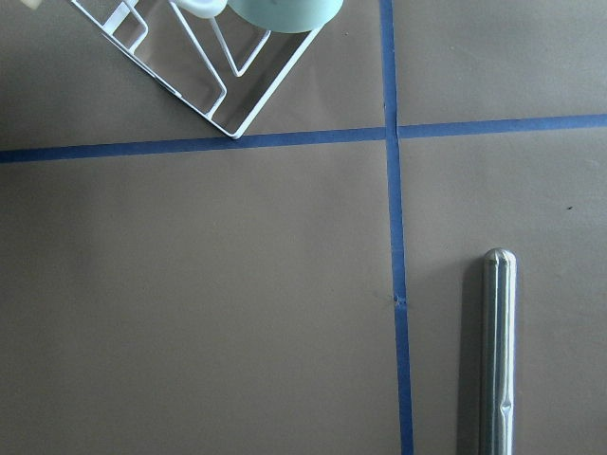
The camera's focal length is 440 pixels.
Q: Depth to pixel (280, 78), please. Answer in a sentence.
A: Pixel (280, 78) sits about 34.2 centimeters away.
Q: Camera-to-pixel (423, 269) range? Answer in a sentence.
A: I'd estimate 34.7 centimeters.
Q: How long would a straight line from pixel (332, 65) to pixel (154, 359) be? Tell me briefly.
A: Around 27.1 centimeters.
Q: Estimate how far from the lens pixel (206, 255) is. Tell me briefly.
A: Depth: 34.9 centimeters.
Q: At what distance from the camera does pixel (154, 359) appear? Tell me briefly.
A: 35.2 centimeters from the camera.
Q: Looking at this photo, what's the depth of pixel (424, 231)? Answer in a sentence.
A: The depth is 34.6 centimeters.
